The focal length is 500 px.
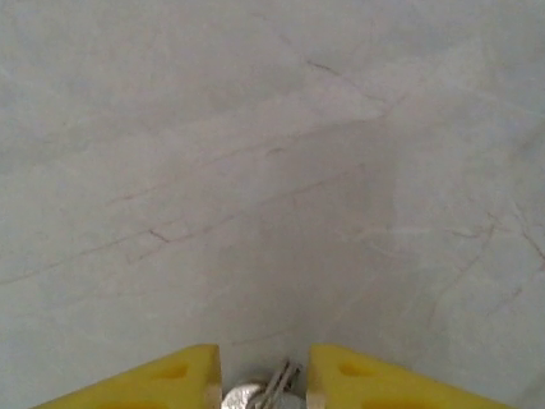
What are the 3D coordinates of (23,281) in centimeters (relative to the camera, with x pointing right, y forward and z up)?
(-6.2, 12.4, -1.9)

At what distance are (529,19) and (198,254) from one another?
3.54 inches

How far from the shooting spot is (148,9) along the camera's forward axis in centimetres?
11.5

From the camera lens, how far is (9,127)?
12.1cm

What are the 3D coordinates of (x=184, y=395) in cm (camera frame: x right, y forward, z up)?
(-1.3, 7.2, -2.7)

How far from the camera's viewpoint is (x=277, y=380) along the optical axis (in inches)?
4.65

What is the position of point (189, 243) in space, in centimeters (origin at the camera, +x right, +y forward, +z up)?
(-2.0, 11.9, -0.9)

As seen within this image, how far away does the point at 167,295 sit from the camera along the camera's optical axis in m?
0.12

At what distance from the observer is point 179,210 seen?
4.65 inches

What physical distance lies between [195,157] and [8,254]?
54 mm

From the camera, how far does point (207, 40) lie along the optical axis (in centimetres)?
11.4

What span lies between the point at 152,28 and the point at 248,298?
2.65 inches

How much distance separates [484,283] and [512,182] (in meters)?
0.02

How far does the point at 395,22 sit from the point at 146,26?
0.188 ft

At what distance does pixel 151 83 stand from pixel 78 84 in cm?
1.8

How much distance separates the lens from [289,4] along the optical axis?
112mm

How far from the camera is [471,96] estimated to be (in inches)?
4.32

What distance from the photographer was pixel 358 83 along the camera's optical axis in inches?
4.41
